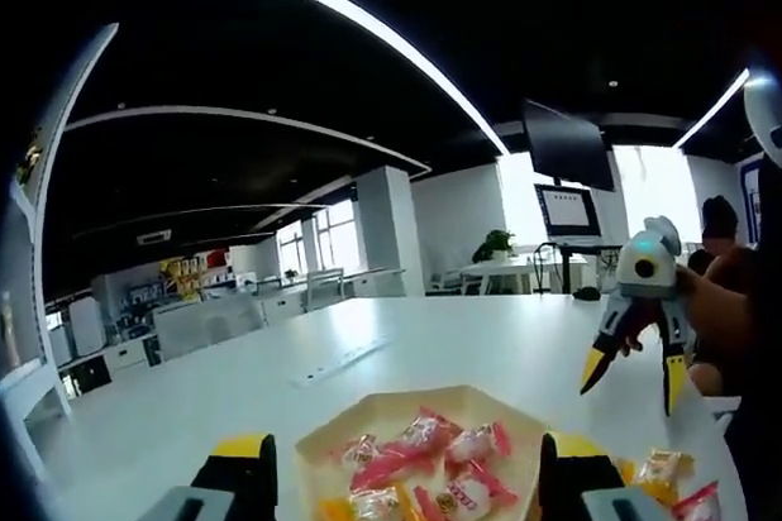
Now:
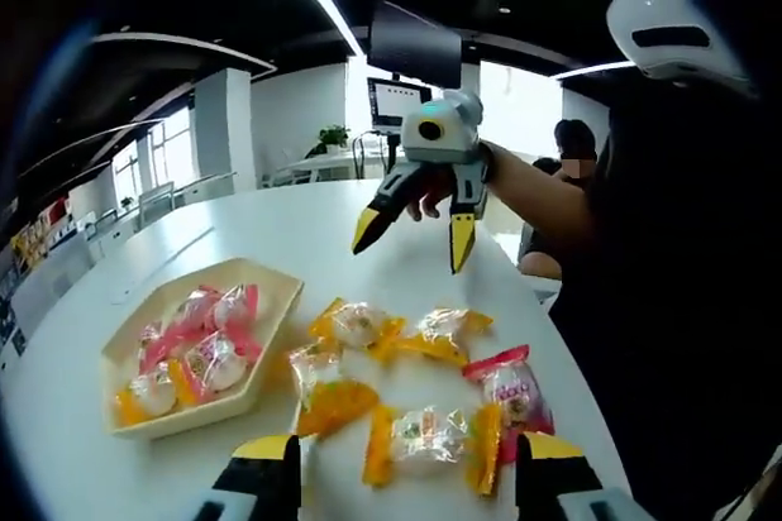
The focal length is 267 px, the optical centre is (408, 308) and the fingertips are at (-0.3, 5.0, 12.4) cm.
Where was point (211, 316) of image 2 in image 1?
[450, 449]
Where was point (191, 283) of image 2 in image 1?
[409, 402]
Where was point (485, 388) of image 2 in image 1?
out of view
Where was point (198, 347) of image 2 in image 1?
[447, 484]
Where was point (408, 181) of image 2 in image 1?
[624, 319]
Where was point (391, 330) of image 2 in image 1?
[624, 476]
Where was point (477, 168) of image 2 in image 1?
[681, 303]
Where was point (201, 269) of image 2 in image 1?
[424, 391]
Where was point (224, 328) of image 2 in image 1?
[472, 466]
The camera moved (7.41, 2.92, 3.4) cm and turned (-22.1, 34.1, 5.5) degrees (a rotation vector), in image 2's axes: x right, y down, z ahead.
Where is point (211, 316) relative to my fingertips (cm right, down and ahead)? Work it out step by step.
Same point in image 1: (450, 449)
Lens distortion: too large to triangulate
Depth by eye ≈ 16.3 cm
Right of the camera ≈ -14.9 cm
Down from the camera ≈ 0.7 cm
Offset = (right, down, depth) − fingertips = (-14.9, 0.7, 16.3) − (-0.3, 5.0, 12.4) = (-14.6, -4.3, 3.9) cm
Between the fingers? no
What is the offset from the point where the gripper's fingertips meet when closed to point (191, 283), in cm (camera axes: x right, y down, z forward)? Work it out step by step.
Same point in image 1: (409, 402)
Lens distortion: too large to triangulate
Depth by eye ≈ 21.5 cm
Right of the camera ≈ -23.1 cm
Down from the camera ≈ -2.6 cm
Offset = (right, down, depth) − fingertips = (-23.1, -2.6, 21.5) − (-0.3, 5.0, 12.4) = (-22.8, -7.6, 9.1) cm
Between the fingers? no
